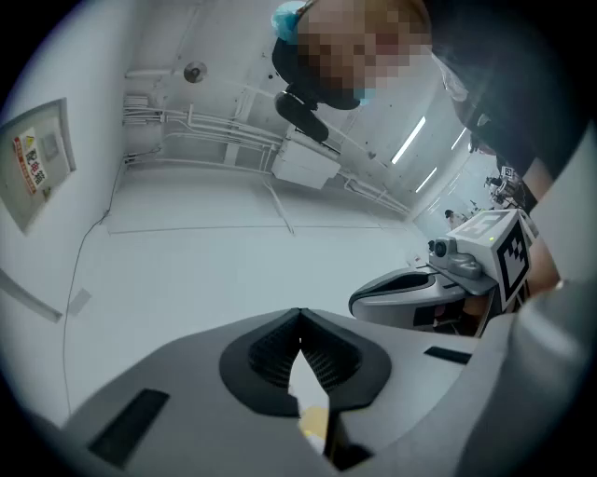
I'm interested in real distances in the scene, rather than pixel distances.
The distance of pixel column 349, row 197 from pixel column 309, row 190 is about 1.39 m.
The depth of pixel column 246, row 125 is 1.36 m.
Pixel column 409, row 230 sits deeper in the scene than pixel column 371, row 167, by 1.46 m.
The direct distance between pixel column 409, row 230 and pixel column 282, row 224 works out to 5.30 m.
As for pixel column 309, row 190 and pixel column 282, row 224, the farther away is pixel column 309, row 190.
The picture puts pixel column 349, row 197 at a depth of 3.43 m.
